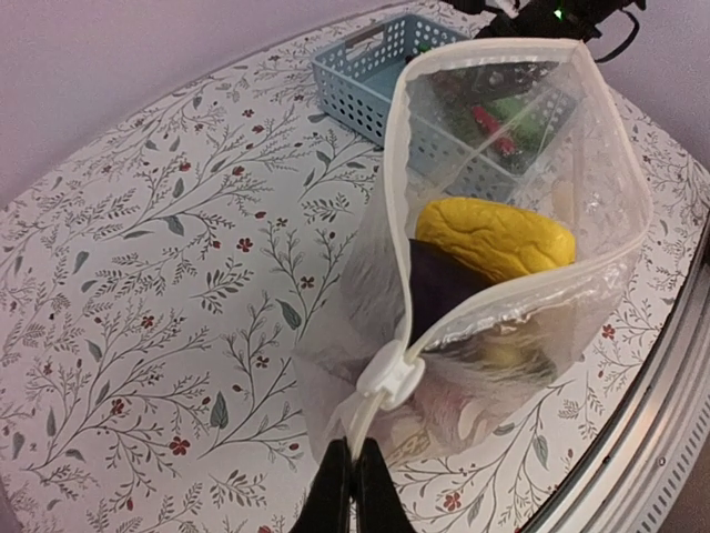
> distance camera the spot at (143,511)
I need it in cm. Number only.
25.0
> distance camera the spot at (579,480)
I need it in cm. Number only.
26.5
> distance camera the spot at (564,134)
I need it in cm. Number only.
18.1
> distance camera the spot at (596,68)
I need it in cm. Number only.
15.1
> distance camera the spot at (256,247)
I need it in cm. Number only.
37.8
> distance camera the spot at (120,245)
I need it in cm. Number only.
37.8
